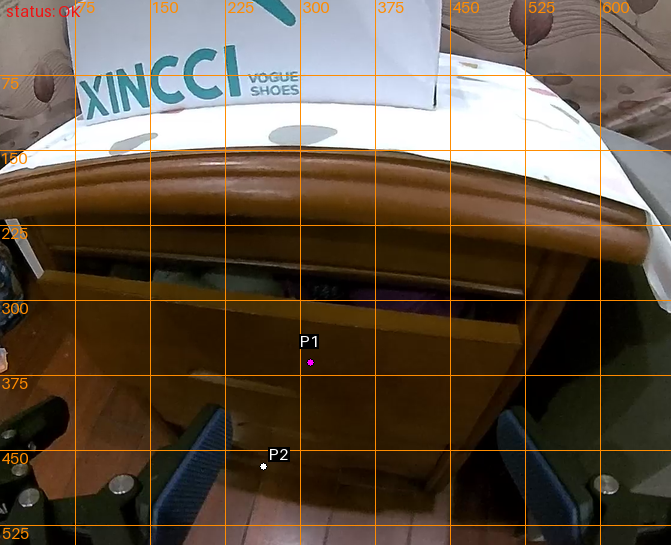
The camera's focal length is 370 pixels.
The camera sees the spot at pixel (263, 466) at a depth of 19 in.
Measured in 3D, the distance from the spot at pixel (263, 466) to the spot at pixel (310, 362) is 14 in.
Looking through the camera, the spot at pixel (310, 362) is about 10 in away.
